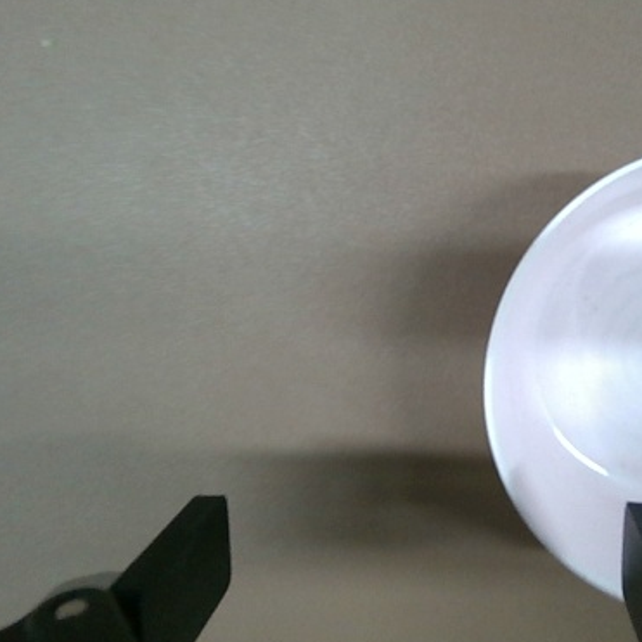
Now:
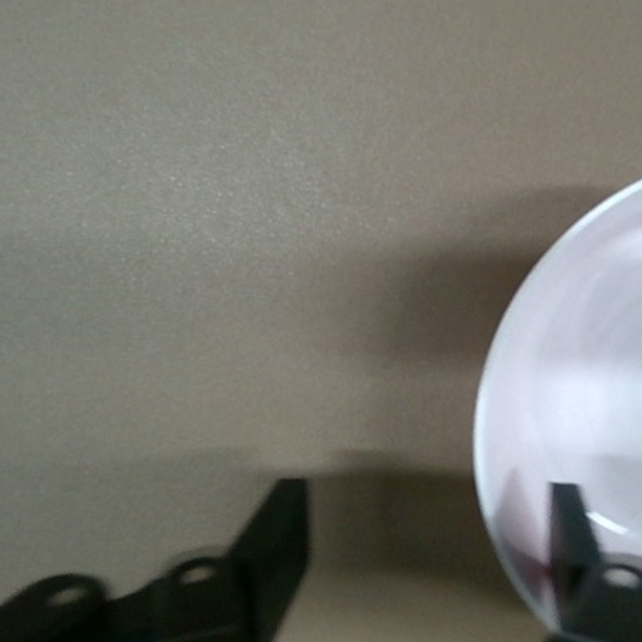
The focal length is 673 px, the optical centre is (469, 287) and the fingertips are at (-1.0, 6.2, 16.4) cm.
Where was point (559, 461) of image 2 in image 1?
[558, 418]
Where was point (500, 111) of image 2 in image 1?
[502, 108]
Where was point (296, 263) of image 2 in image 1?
[322, 244]
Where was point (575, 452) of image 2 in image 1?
[572, 411]
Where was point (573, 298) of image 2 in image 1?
[567, 273]
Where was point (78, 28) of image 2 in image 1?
[129, 36]
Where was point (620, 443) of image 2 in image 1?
[612, 402]
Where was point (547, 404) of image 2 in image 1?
[547, 367]
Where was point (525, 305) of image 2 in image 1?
[524, 281]
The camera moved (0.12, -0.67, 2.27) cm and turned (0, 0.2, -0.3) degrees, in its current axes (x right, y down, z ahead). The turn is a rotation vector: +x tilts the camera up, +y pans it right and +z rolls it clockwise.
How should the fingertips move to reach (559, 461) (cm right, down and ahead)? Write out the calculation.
In image 1: (558, 418)
Lens distortion: small
With the camera's turn undone = (558, 418) rotated by (0, -0.2, 0.3) degrees = (555, 418)
Shift in y = 418 − 461 = -43 px
Pixels from centre = 418 − 287 = 131 px
Depth = (focal length × move down − pixels from centre × move ahead) ÷ shift = (673 × (-0.67) − 131 × 2.27) ÷ (-43) = (-450.91 − 297.37) ÷ (-43) = -748.28 ÷ (-43) = 17.4 cm
Right of the camera = (x − centre x) × depth ÷ focal length = (559 − 469) × 17.4 ÷ 673 = 2.3 cm
Down from the camera = (y − centre y) × depth ÷ focal length = (461 − 287) × 17.4 ÷ 673 = 4.5 cm
Offset = (right, down, depth) − fingertips = (2.3, 4.5, 17.4) − (-1.0, 6.2, 16.4) = (3.3, -1.7, 1.0) cm
Is that point where the fingertips would close? maybe
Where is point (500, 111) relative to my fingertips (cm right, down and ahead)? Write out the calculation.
In image 1: (502, 108)
Lens distortion: small
With the camera's turn undone = (502, 108) rotated by (0, -0.2, 0.3) degrees = (501, 108)
Shift in y = 108 − 111 = -3 px, too small to triangulate
Depth ≈ 17.8 cm
Right of the camera = (x − centre x) × depth ÷ focal length = (500 − 469) × 17.8 ÷ 673 = 0.8 cm
Down from the camera = (y − centre y) × depth ÷ focal length = (111 − 287) × 17.8 ÷ 673 = -4.7 cm
Offset = (right, down, depth) − fingertips = (0.8, -4.7, 17.8) − (-1.0, 6.2, 16.4) = (1.8, -10.9, 1.4) cm
Is that point where the fingertips would close? no
